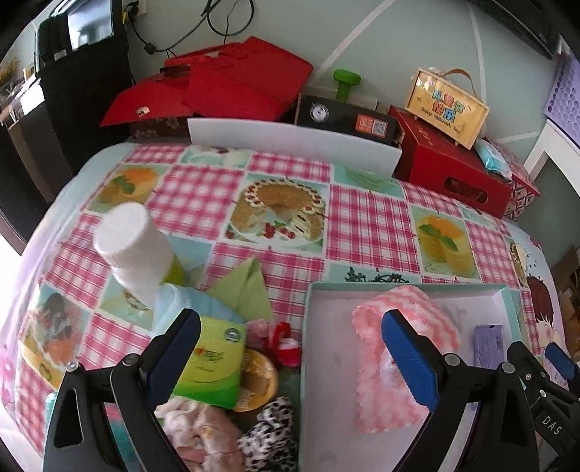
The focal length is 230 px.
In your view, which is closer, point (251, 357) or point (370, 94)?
point (251, 357)

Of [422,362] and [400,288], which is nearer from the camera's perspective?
[422,362]

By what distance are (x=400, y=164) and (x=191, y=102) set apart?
0.44 m

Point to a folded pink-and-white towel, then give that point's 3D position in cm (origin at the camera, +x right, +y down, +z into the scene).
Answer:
(379, 396), at (7.8, 13.8, 15.3)

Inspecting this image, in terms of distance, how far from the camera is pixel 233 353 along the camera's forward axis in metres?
0.14

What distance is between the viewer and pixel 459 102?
0.36m

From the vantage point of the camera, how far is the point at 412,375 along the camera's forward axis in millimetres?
70

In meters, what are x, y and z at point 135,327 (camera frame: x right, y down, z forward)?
(-0.154, 0.088, 0.178)

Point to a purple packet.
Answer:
(487, 344)

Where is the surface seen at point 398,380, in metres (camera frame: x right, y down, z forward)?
(0.088, 0.113, 0.142)

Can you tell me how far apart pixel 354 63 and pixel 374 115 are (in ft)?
0.96

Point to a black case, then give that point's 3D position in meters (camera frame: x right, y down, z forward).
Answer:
(347, 121), at (0.096, -0.195, 0.347)

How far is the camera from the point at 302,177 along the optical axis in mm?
319

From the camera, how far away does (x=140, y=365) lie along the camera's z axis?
0.195 feet

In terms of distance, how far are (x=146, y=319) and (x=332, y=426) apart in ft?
0.66

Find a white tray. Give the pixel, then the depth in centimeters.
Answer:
[333,377], 16.9 centimeters

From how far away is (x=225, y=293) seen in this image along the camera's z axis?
8.22 inches

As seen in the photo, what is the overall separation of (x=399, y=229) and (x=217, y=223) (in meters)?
0.23

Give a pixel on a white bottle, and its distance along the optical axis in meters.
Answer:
(133, 248), 0.126 meters

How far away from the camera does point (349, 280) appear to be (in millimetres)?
232

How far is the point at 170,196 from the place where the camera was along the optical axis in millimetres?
282

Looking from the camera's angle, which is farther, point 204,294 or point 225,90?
point 225,90
